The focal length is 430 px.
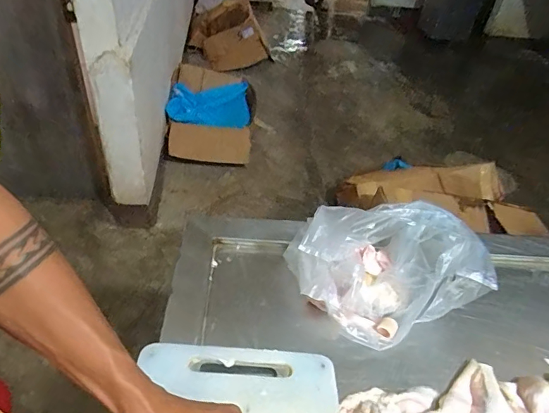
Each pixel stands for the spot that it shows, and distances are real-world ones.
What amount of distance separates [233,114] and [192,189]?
1.761 ft

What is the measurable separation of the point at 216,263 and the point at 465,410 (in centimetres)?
38.0

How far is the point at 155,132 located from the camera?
1.943m

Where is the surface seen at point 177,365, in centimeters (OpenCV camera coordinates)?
(-11.5, 18.9, 51.2)

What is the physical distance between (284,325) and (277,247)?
130 mm

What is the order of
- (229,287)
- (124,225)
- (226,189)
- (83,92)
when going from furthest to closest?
(226,189)
(124,225)
(83,92)
(229,287)

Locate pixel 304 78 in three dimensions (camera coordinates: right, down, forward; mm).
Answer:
(199, -848, 2862)

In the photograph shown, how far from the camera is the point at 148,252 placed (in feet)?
5.655

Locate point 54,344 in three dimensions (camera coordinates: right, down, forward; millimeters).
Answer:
(-178, 111, 350)

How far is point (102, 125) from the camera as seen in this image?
153.7 centimetres

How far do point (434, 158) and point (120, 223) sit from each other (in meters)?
1.610

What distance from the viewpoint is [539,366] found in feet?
1.890

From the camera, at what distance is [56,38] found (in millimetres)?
1417

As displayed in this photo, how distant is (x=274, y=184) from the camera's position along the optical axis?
2110 millimetres

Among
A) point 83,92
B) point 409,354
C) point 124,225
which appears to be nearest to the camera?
point 409,354

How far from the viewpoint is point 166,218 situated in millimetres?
1899

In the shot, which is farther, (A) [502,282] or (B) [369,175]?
(B) [369,175]

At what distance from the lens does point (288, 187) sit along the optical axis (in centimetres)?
210.7

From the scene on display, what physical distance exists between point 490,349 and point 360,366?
18.7 cm

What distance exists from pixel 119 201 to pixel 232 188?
0.540 m

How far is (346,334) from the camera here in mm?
568

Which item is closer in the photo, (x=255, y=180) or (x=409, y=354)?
(x=409, y=354)

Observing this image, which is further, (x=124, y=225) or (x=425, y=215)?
(x=124, y=225)
